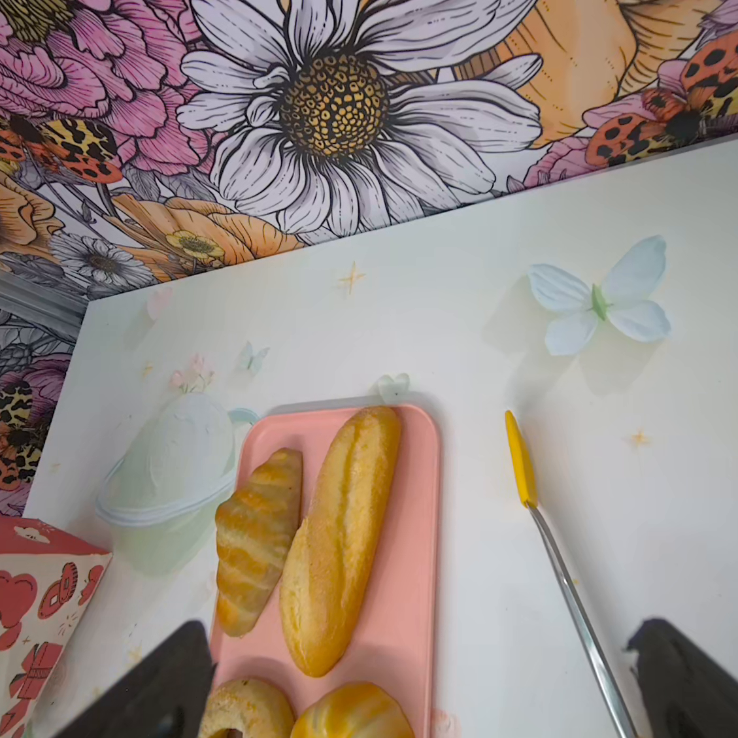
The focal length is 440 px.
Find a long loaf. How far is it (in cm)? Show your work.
Pixel: (327, 567)
Edges: (299, 527), (375, 549)
Span in pixels = sqrt((375 - 299)^2 + (549 - 527)^2) = 79 px
Actual span: about 6.5 cm
Distance from the camera = focal length * actual span / span in pixels = 440 * 6.5 / 79 = 36.2 cm
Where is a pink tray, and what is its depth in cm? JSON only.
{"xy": [389, 657], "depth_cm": 33.5}
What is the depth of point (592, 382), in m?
0.331
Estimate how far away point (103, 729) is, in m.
0.065
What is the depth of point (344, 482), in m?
0.348
